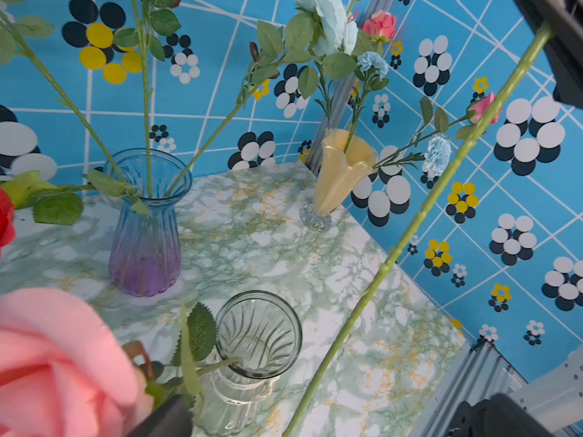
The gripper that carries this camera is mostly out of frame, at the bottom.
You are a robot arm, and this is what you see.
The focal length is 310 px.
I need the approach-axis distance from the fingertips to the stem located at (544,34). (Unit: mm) About 78 mm
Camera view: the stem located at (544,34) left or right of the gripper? Right
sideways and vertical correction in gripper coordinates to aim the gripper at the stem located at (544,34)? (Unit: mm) 83 mm to the right, 100 mm up
